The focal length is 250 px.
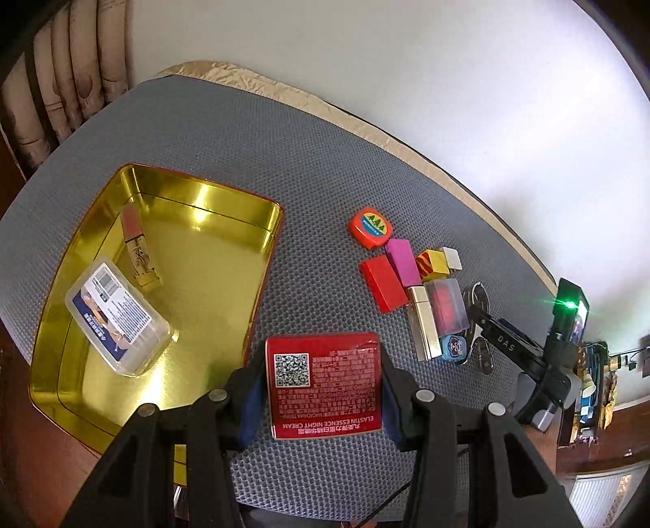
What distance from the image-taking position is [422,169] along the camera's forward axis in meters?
0.394

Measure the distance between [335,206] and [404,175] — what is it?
6.26 inches

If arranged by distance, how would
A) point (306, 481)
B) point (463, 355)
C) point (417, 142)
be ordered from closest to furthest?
point (306, 481) < point (463, 355) < point (417, 142)

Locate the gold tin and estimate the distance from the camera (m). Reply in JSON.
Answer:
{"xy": [228, 211], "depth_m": 0.226}

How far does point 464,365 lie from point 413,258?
16.8cm

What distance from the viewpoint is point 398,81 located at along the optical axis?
31.9 cm

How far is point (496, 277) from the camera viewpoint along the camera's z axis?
0.372 m

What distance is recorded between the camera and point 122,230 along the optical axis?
7.37 inches

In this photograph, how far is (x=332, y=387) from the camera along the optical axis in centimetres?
9.4

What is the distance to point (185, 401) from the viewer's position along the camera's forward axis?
0.175 metres

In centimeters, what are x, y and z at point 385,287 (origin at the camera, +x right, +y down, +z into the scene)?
(7.0, 1.2, 26.5)

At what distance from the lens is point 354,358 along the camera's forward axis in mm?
98

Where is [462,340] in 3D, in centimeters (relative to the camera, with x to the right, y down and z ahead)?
(16.8, 7.6, 25.7)

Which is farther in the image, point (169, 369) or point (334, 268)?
point (334, 268)

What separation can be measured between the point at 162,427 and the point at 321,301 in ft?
0.649

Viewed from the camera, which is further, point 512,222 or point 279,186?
point 512,222

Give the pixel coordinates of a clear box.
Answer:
[118, 317]

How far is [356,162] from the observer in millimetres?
339

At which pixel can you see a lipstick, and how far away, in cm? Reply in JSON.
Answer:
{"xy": [136, 248], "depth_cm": 17.1}

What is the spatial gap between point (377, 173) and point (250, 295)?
0.258m
